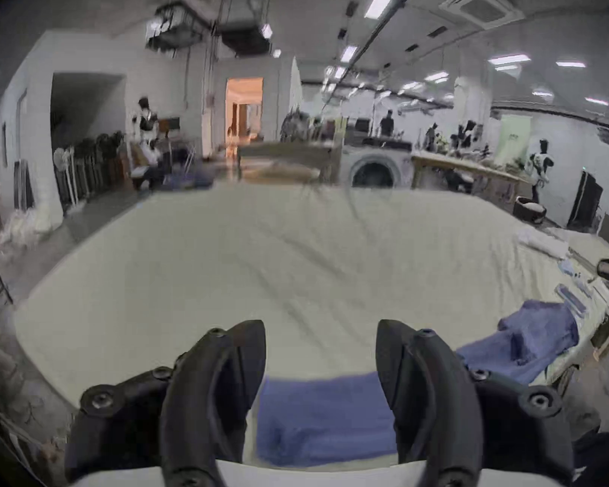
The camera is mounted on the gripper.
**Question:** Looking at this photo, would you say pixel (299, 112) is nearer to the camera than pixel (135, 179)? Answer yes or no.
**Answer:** Yes.

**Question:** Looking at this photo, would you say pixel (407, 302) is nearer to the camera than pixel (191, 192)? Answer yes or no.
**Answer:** Yes.

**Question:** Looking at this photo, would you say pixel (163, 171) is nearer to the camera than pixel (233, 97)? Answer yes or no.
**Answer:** Yes.

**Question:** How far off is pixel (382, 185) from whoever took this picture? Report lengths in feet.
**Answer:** Close to 5.5 ft.

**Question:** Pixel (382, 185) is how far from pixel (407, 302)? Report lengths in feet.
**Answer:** Around 4.9 ft, point to point.

